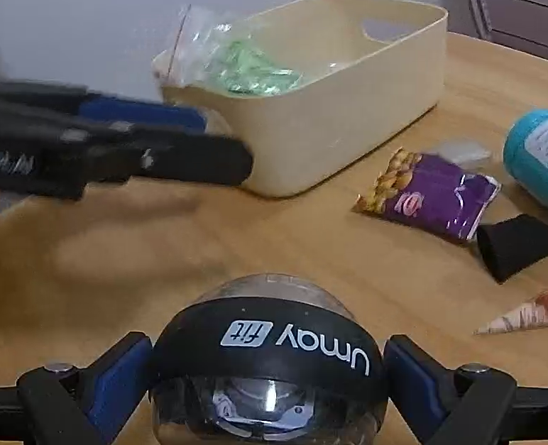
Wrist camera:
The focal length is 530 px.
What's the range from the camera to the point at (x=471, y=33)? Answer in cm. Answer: 131.0 centimetres
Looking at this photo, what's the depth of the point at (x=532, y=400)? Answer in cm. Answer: 8.9 centimetres
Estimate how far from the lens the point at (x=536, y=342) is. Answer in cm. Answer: 21.2 centimetres
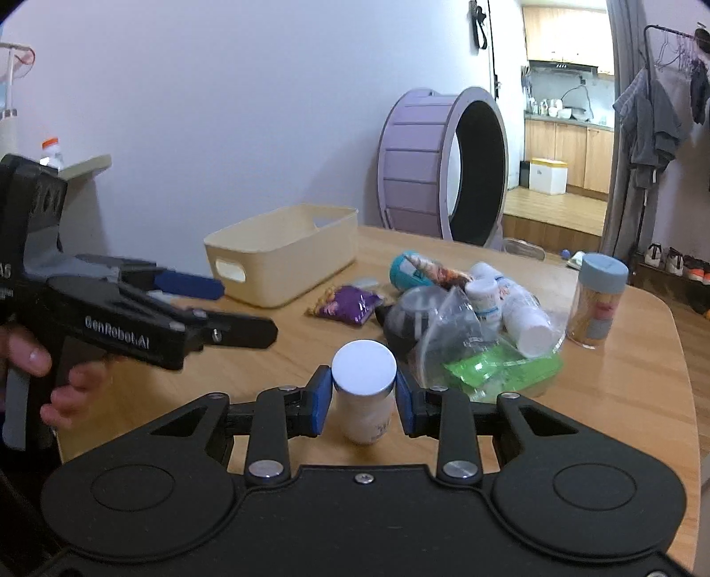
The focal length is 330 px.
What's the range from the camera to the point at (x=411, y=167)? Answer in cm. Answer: 112.3 centimetres
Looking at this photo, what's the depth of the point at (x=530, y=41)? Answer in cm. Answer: 247.6 centimetres
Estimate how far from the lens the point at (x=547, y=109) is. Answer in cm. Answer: 271.7 centimetres
